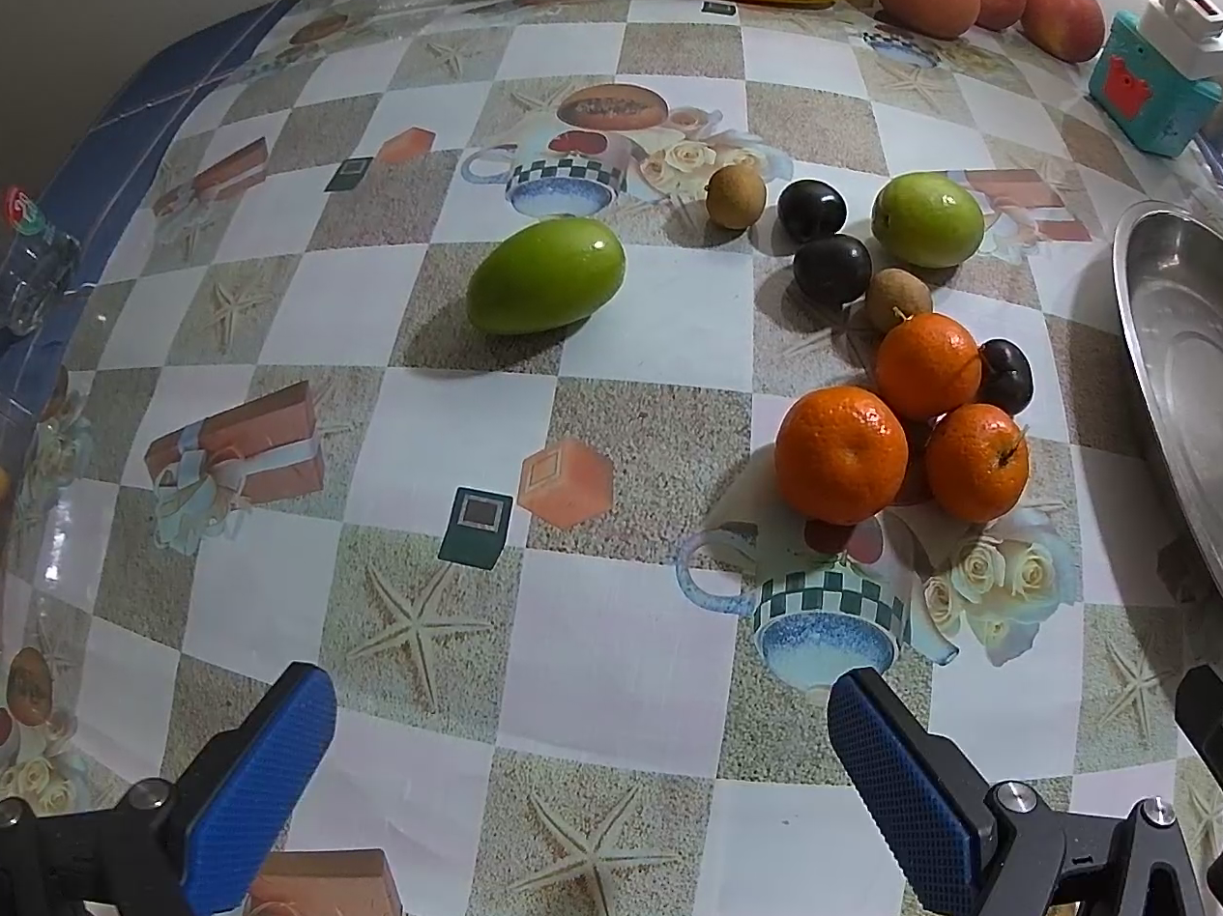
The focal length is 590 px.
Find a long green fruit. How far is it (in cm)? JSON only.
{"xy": [545, 275], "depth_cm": 18.2}
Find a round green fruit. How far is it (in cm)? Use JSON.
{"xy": [927, 220], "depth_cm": 17.3}
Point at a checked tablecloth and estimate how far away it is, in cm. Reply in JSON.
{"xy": [469, 432], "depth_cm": 20.1}
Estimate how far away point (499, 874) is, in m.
0.15
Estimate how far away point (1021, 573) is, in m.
0.16
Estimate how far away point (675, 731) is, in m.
0.16
